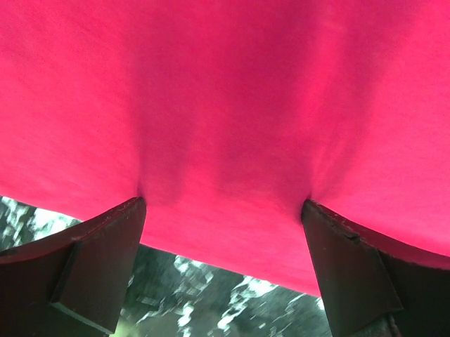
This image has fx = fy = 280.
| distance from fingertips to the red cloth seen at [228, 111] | 5 cm. |
